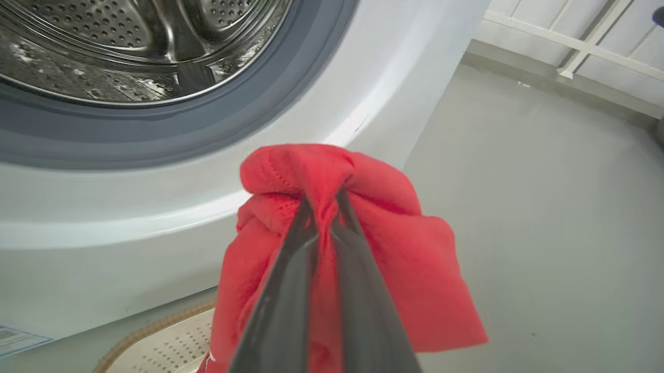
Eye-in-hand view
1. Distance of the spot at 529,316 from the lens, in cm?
Roughly 49.6 cm.
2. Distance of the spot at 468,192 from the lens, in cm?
Roughly 70.7 cm.
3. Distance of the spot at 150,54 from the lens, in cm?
Roughly 49.8 cm.
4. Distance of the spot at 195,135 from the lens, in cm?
Roughly 23.0 cm.
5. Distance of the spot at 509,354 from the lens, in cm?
Roughly 44.7 cm.
